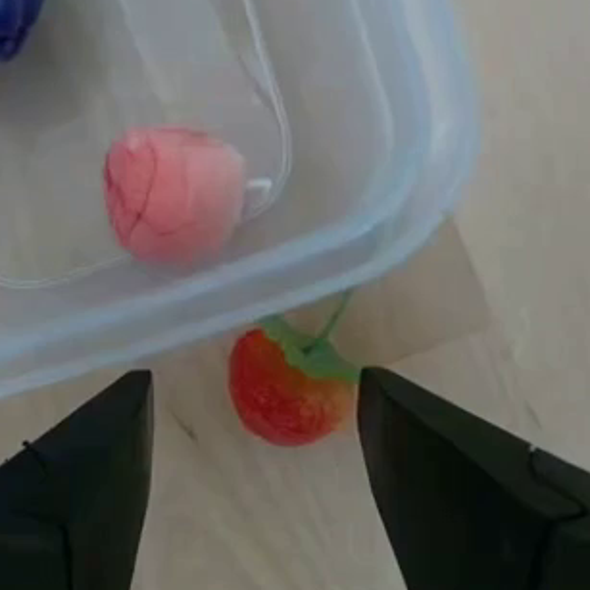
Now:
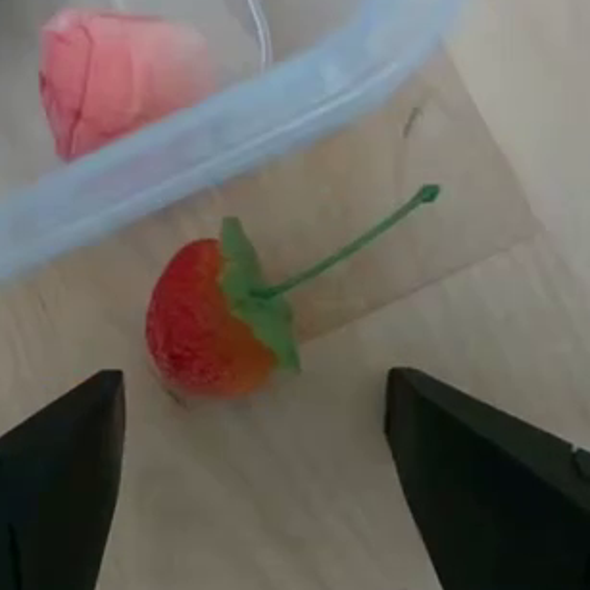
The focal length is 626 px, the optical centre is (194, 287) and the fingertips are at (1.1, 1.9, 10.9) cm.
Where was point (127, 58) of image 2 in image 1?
[184, 178]
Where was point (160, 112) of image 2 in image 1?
[208, 225]
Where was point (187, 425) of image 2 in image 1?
[196, 453]
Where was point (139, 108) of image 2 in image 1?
[190, 218]
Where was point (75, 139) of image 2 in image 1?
[134, 233]
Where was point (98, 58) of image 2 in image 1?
[161, 175]
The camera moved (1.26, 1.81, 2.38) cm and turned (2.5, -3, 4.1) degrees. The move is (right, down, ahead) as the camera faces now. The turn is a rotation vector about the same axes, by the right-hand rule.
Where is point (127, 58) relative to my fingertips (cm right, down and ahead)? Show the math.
Match in image 1: (184, 178)
Lens distortion: small
With the camera's turn undone = (184, 178) rotated by (-2.5, 3, -4.1) degrees = (210, 206)
Disparity in y = 206 - 58 = 148 px
Pixels from centre = 206 - 287 = -81 px
Depth = (focal length * move down - pixels from centre * move ahead) / disparity = (626 * 1.81 - (-81) * 2.38) / 148 = (1133.06 - (-192.78)) / 148 = 1325.84 / 148 = 9.0 cm
Right of the camera = (x - centre x) * depth / focal length = (127 - 194) * 9.0 / 626 = -1.0 cm
Down from the camera = (y - centre y) * depth / focal length = (58 - 287) * 9.0 / 626 = -3.3 cm
From the fingertips = (right, down, depth) - fingertips = (-1.0, -3.3, 9.0) - (1.1, 1.9, 10.9) = (-2.1, -5.2, -1.9) cm
Is that point where the fingertips would close? no
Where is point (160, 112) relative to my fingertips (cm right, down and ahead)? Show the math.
Match in image 1: (208, 225)
Lens distortion: small
With the camera's turn undone = (208, 225) rotated by (-2.5, 3, -4.1) degrees = (237, 250)
Disparity in y = 250 - 112 = 138 px
Pixels from centre = 250 - 287 = -37 px
Depth = (focal length * move down - pixels from centre * move ahead) / disparity = (626 * 1.81 - (-37) * 2.38) / 138 = (1133.06 - (-88.06)) / 138 = 1221.12 / 138 = 8.8 cm
Right of the camera = (x - centre x) * depth / focal length = (160 - 194) * 8.8 / 626 = -0.5 cm
Down from the camera = (y - centre y) * depth / focal length = (112 - 287) * 8.8 / 626 = -2.5 cm
From the fingertips = (right, down, depth) - fingertips = (-0.5, -2.5, 8.8) - (1.1, 1.9, 10.9) = (-1.6, -4.4, -2.1) cm
Is that point where the fingertips would close? no
